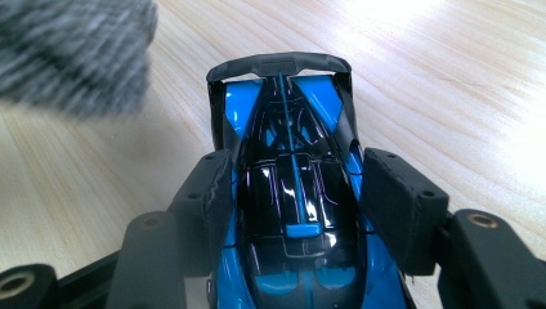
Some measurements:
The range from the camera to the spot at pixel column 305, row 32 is 199 mm.
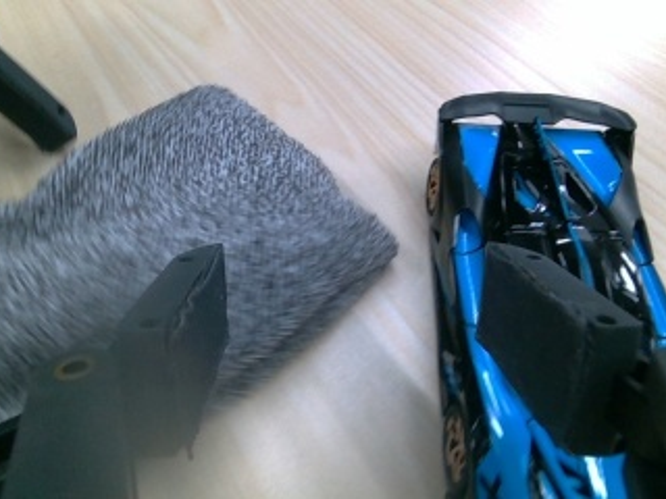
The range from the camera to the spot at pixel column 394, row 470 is 129 mm.
